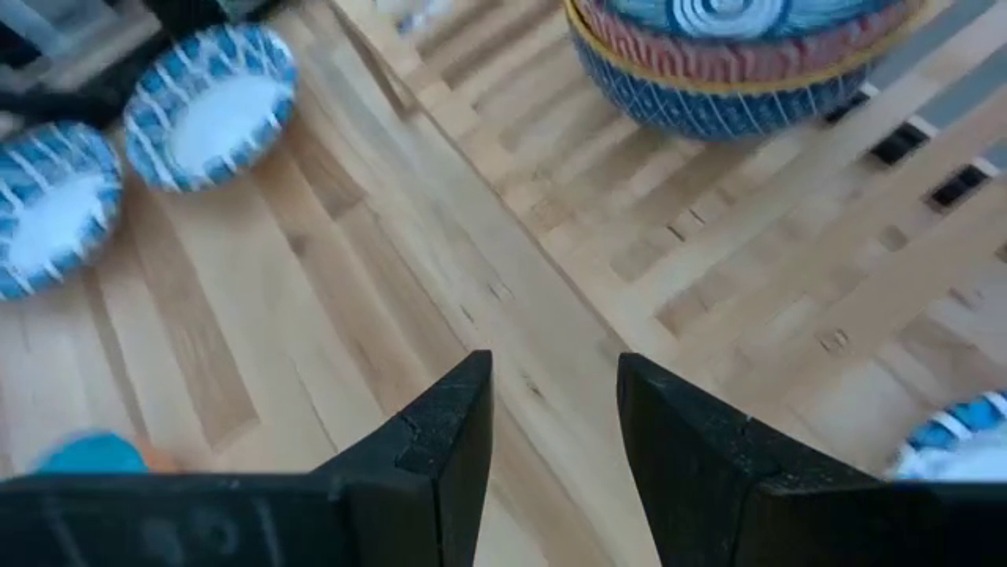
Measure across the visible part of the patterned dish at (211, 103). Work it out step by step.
True size ≈ 18.3 cm
Edges: (132, 161), (290, 51)
Size in pixels = √((290 − 132)² + (161 − 51)²) = 193 px
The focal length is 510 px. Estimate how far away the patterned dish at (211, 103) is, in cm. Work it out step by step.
Distance = focal length × true size / size in pixels = 510 × 18.3 / 193 = 48.4 cm
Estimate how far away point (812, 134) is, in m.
0.211
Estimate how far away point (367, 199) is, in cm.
45.8
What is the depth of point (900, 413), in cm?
31.6
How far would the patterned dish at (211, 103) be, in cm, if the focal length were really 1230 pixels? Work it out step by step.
Distance = focal length × true size / size in pixels = 1230 × 18.3 / 193 = 116.6 cm
